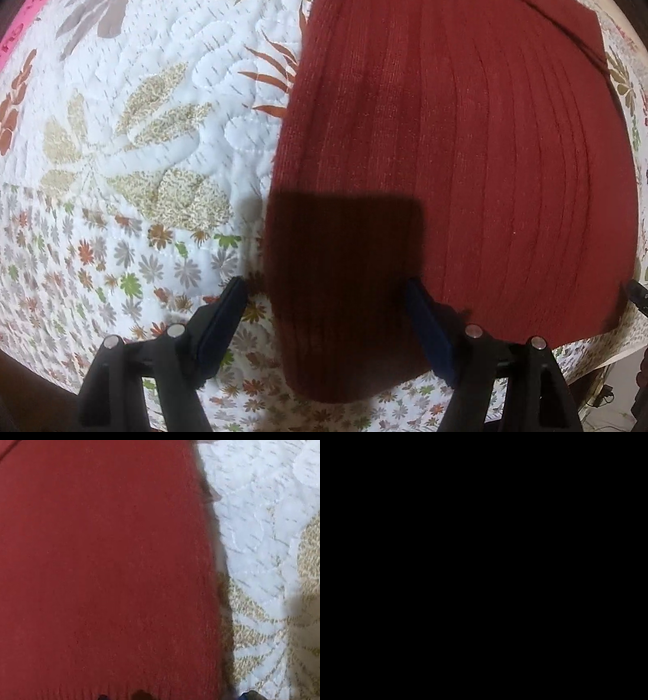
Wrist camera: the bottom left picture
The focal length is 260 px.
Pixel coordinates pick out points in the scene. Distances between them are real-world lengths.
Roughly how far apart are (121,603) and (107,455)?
0.112 meters

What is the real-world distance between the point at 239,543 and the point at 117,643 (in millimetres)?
82

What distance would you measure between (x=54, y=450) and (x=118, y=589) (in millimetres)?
169

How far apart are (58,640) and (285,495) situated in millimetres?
158

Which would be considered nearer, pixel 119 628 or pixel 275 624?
pixel 275 624

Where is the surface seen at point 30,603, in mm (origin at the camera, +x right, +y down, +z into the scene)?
(-99, 21, 177)

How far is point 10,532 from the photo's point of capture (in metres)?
0.215

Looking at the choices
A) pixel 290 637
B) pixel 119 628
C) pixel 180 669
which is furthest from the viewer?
pixel 119 628

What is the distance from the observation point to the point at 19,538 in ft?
0.670

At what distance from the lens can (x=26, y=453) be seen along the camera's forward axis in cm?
24.5

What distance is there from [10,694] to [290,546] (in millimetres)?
230

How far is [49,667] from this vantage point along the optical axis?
0.155 m

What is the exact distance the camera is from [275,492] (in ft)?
0.377

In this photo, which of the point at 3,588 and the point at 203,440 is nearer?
the point at 203,440

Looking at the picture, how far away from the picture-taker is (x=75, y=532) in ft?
0.556

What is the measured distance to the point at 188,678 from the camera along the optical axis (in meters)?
0.111

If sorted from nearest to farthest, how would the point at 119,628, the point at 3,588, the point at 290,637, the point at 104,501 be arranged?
the point at 290,637 < the point at 119,628 < the point at 104,501 < the point at 3,588

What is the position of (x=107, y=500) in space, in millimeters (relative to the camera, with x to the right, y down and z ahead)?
(-34, -46, 162)

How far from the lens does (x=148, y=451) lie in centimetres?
15.7

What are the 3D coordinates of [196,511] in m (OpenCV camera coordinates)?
(0.018, -0.031, 0.130)

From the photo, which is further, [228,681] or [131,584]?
[131,584]

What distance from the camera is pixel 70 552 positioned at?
0.549 ft

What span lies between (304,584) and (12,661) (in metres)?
0.213
